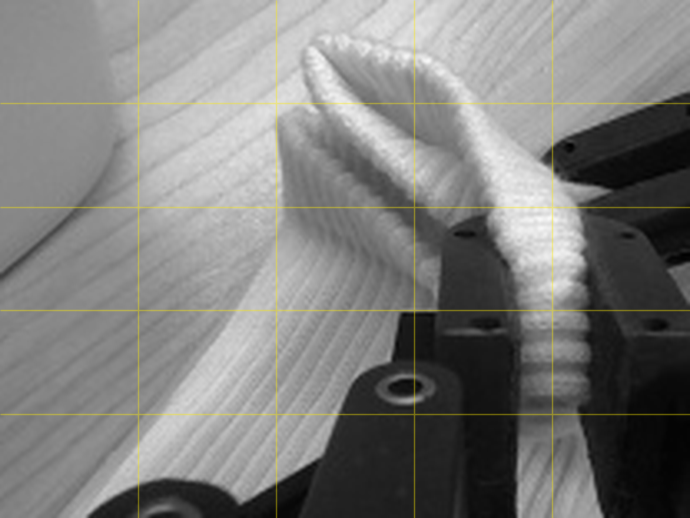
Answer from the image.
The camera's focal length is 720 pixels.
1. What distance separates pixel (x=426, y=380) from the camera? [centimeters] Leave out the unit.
7.4
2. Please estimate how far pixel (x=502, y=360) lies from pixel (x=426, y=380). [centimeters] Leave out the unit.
1.0
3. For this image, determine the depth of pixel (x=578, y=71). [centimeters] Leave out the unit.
27.5
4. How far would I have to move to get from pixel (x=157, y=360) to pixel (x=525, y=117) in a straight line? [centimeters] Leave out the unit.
15.5
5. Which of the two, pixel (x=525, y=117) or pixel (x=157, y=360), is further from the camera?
pixel (x=525, y=117)
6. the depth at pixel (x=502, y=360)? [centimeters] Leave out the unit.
7.9
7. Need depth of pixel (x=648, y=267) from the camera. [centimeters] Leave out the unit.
8.9
